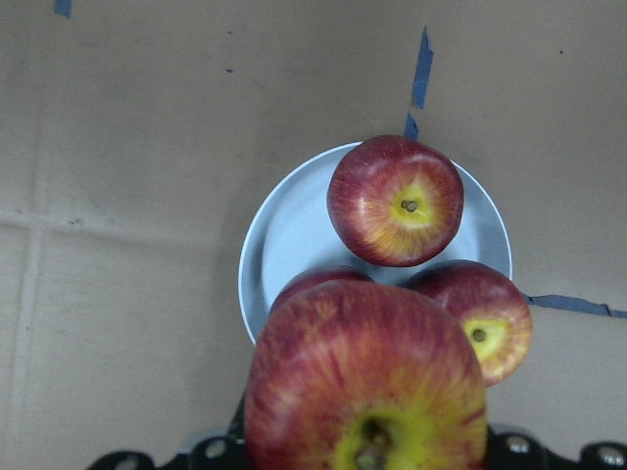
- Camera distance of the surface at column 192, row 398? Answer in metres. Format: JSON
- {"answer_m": 0.319}
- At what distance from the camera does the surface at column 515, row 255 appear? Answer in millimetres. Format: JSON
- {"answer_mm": 327}
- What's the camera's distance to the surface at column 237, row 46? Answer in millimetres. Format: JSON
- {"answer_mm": 294}
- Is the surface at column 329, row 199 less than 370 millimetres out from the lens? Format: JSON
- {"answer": true}
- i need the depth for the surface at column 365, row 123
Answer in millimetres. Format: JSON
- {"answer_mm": 307}
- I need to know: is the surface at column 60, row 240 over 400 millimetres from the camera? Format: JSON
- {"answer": false}
